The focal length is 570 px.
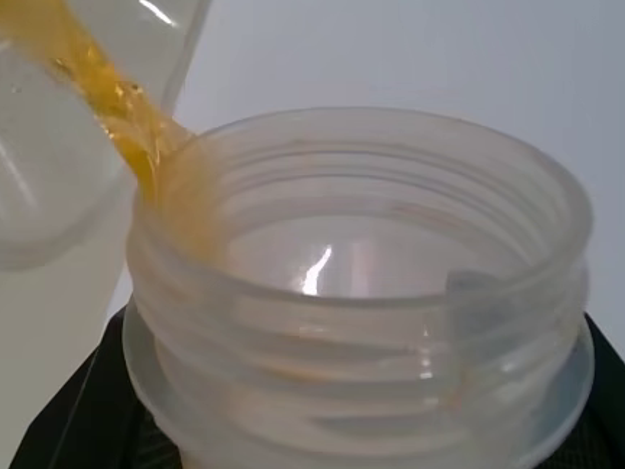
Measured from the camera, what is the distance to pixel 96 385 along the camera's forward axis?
65mm

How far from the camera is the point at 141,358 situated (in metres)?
0.068

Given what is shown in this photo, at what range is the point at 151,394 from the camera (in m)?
0.066

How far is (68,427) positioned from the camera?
6.1cm

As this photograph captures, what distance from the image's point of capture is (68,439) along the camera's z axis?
0.060 metres
